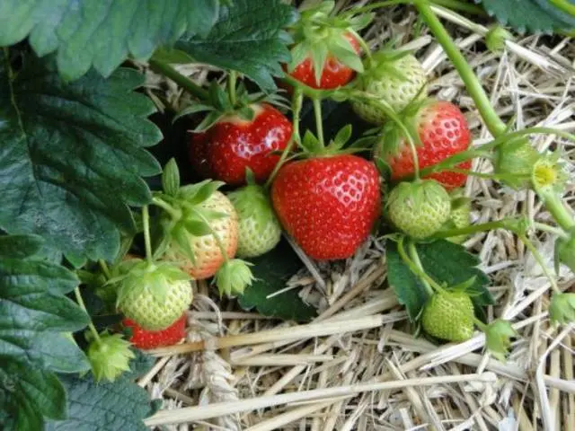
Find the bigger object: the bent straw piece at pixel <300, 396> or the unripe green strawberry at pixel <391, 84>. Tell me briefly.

It'd be the bent straw piece.

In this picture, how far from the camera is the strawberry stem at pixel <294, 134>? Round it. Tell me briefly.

55 centimetres, roughly.

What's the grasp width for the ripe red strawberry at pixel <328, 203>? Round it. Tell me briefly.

That'd be about 4 centimetres.

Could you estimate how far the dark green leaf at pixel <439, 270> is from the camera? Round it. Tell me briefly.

It's about 56 centimetres away.

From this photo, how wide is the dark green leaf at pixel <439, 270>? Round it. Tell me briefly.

I'd say 4 centimetres.

